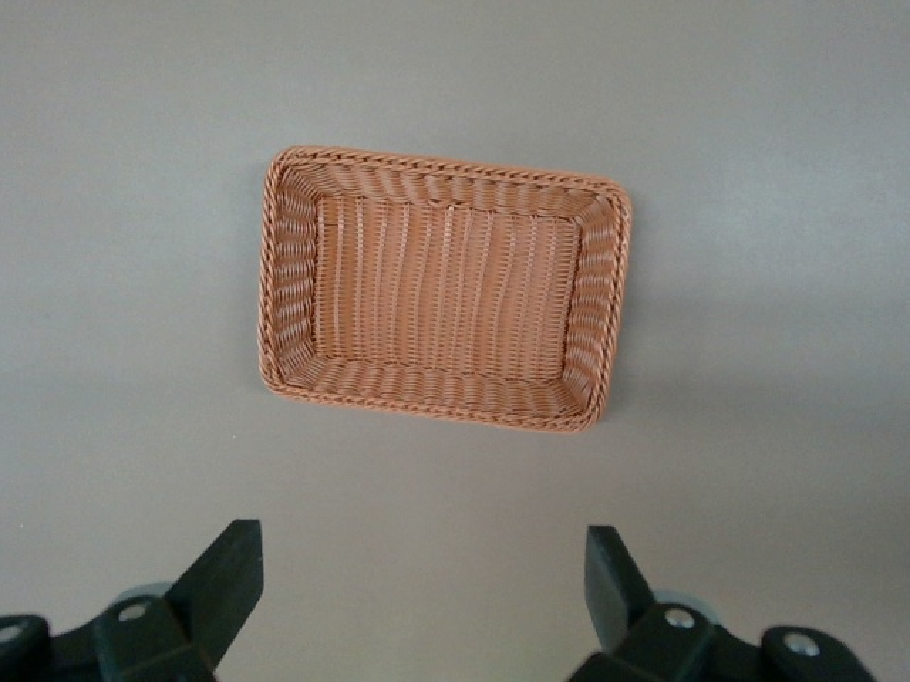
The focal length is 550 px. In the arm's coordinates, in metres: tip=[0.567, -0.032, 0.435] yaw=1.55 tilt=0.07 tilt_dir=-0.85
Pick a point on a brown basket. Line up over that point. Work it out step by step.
Brown basket: at (437, 287)
Going straight down, the gripper lands at: (471, 350)
Offset right in the picture ≈ -0.034 m
Offset up in the picture ≈ 0.067 m
Picture right, in the arm's axes = (cos(yaw), sin(yaw)) = (cos(1.55), sin(1.55)) = (0.021, 1.000)
Picture up, in the arm's axes = (-sin(yaw), cos(yaw)) = (-1.000, 0.021)
Move = offset right · picture right + offset up · picture up = -0.034 · (0.021, 1.000) + 0.067 · (-1.000, 0.021) = (-0.068, -0.033) m
Target = tip + move = (0.567, -0.032) + (-0.068, -0.033) = (0.499, -0.065) m
Distance to move = √((-0.068)² + (-0.033)²) = 0.076 m
Lined up to begin with (within 0.02 m)? 0.076 ≥ 0.02, so no
